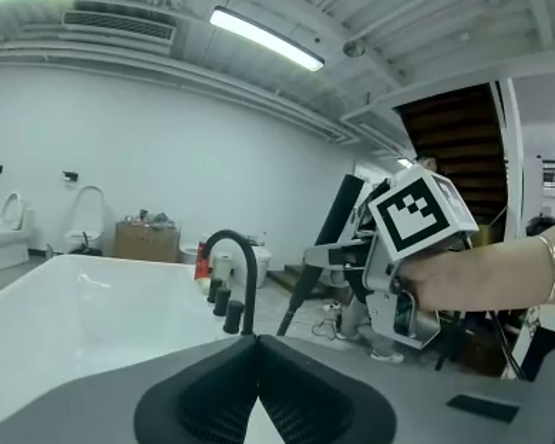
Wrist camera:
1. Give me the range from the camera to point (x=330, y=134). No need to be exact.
4.9 meters, roughly.
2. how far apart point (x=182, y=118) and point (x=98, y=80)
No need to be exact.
About 1.7 meters, straight-line.
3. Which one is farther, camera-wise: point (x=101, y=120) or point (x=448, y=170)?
It's point (x=448, y=170).
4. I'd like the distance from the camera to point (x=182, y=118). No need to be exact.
The camera is 3.4 meters from point (x=182, y=118).
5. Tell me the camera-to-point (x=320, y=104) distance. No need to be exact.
Point (x=320, y=104) sits about 4.4 meters away.
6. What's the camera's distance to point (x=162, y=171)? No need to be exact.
Point (x=162, y=171) sits about 3.3 meters away.
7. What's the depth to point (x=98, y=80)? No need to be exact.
Its depth is about 2.6 meters.
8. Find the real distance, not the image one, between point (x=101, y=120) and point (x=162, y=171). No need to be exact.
Estimated: 1.4 meters.
